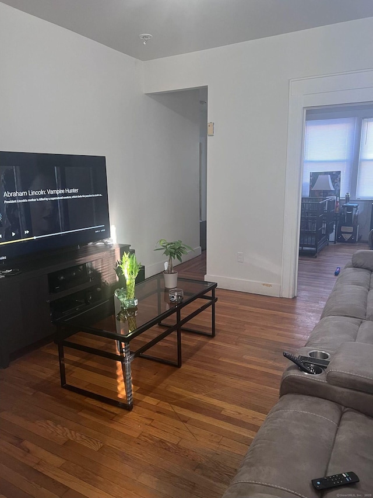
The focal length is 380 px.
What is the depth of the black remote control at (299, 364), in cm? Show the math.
Edges: (282, 353), (314, 373)
Real size across the line of sight ≈ 15.9 cm
Apparent size = √((314 - 282)² + (373 - 353)²) = 38 px
Distance = focal length × real size / apparent size = 380 × 15.9 / 38 = 159.0 cm
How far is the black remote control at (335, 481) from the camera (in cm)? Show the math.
Edges: (312, 486), (358, 477)
Real size across the line of sight ≈ 12.8 cm
Apparent size = √((358 - 312)² + (486 - 477)²) = 47 px
Distance = focal length × real size / apparent size = 380 × 12.8 / 47 = 103.5 cm
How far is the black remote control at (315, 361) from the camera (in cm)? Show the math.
Edges: (298, 358), (328, 364)
Real size across the line of sight ≈ 13.4 cm
Apparent size = √((328 - 298)² + (364 - 358)²) = 31 px
Distance = focal length × real size / apparent size = 380 × 13.4 / 31 = 164.3 cm
